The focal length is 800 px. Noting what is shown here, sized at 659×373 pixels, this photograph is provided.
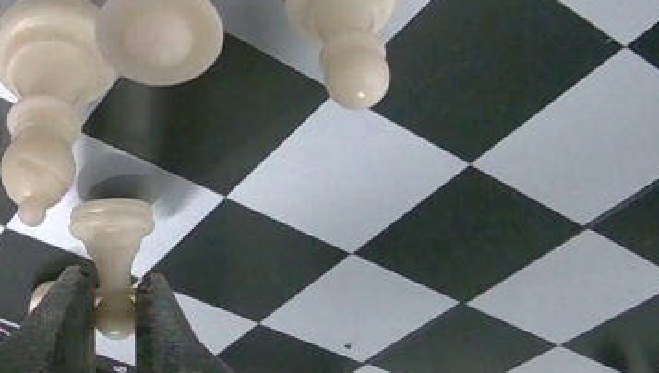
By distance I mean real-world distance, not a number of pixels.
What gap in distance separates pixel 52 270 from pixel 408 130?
0.078 meters

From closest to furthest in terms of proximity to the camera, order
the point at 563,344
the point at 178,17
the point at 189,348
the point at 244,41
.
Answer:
the point at 178,17
the point at 189,348
the point at 244,41
the point at 563,344

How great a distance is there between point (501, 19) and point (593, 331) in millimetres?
99

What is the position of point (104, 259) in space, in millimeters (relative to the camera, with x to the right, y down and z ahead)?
(-41, 13, 141)

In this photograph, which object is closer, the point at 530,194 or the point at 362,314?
the point at 530,194

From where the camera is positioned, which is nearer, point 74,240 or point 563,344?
point 74,240

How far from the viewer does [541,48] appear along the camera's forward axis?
135mm

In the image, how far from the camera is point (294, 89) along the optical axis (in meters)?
0.133

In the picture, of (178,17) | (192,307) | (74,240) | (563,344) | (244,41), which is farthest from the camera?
(563,344)

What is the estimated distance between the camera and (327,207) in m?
0.157

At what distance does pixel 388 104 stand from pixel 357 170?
1.7 cm

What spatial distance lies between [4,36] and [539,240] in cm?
11.3

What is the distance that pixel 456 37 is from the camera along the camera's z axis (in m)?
0.130

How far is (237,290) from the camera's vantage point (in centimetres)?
17.4

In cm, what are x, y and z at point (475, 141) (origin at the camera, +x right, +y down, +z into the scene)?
(2.4, -0.8, 14.8)

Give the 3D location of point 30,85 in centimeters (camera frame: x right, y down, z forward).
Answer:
(-4.3, -1.4, 10.8)

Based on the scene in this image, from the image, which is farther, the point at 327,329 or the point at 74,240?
the point at 327,329

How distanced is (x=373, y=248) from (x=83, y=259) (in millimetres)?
60

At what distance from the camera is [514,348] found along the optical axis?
0.204 m

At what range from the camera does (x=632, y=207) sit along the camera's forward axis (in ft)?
0.550

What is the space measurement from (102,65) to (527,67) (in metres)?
0.068

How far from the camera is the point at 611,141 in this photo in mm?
152

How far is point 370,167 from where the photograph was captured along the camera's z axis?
15.0cm
